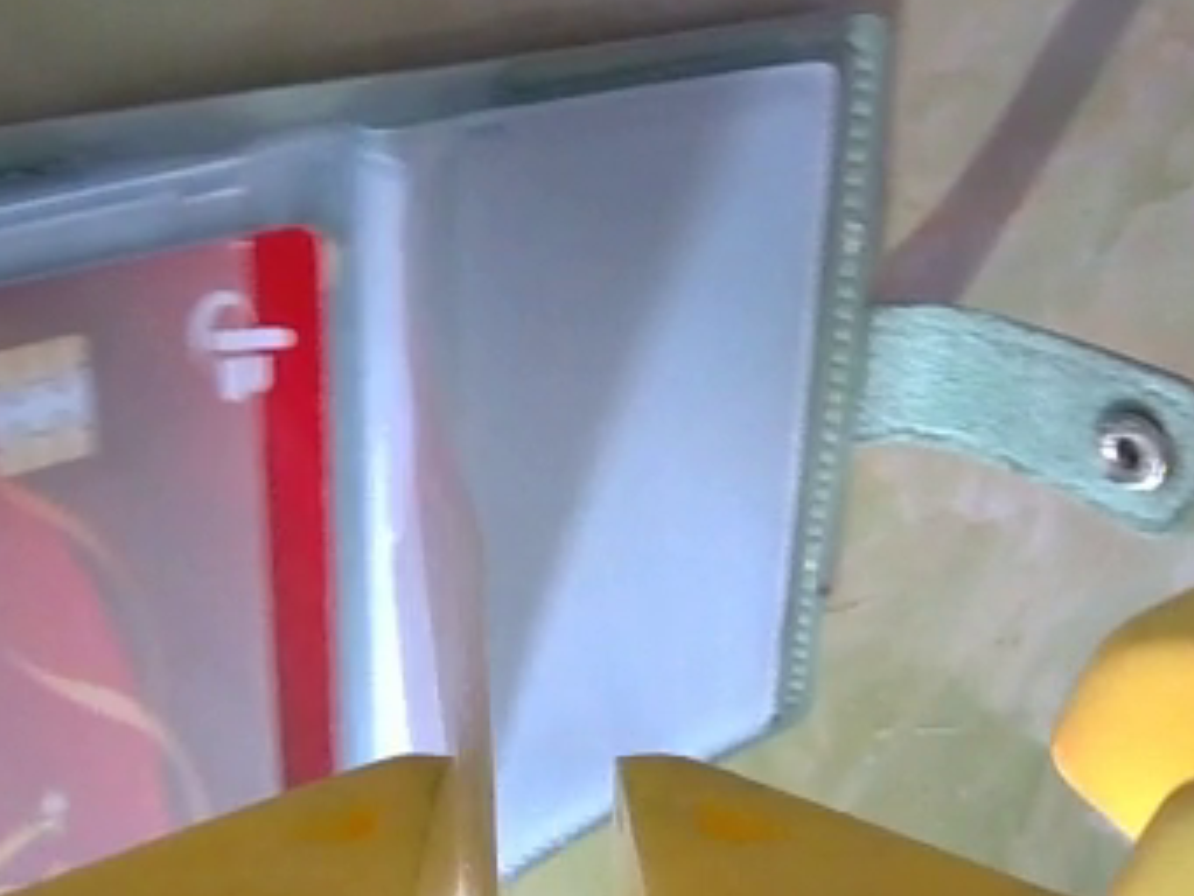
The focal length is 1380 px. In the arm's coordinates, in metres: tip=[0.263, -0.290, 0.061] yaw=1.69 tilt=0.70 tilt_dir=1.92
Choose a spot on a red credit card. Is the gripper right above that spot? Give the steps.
Red credit card: pixel (1, 537)
Where the gripper would land: (250, 510)
Gap right in the image ≈ -0.023 m
Gap up in the image ≈ 0.005 m
Image right, in the arm's axes = (cos(yaw), sin(yaw)) = (cos(1.69), sin(1.69)) = (-0.119, 0.993)
Image up, in the arm's axes = (-sin(yaw), cos(yaw)) = (-0.993, -0.119)
Move = gap right × image right + gap up × image up = -0.023 × (-0.119, 0.993) + 0.005 × (-0.993, -0.119) = (-0.002, -0.023) m
New position = tip + move = (0.263, -0.290) + (-0.002, -0.023) = (0.261, -0.313) m
Length of the move = √((-0.002)² + (-0.023)²) = 0.023 m
Lined up (within 0.02 m)? 0.023 ≥ 0.02, so no
